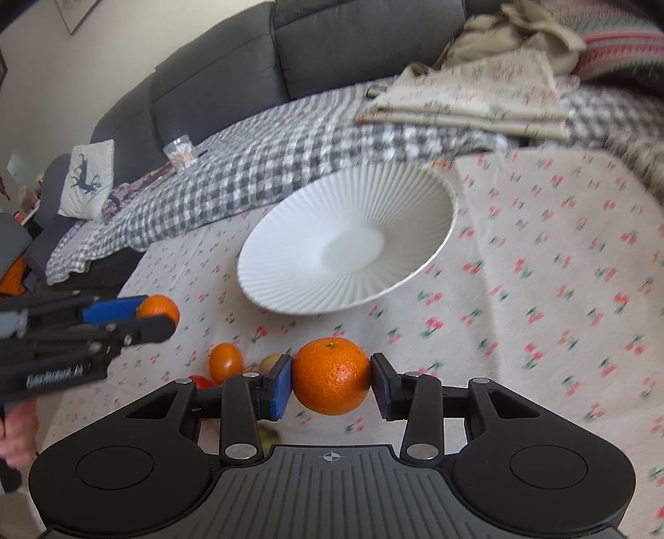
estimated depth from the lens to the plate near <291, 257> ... 12 in.
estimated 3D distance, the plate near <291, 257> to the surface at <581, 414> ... 11 in.
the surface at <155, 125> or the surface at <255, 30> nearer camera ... The surface at <255, 30>.
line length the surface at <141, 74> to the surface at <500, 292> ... 64 in.
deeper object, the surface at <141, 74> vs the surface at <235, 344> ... The surface at <141, 74>.
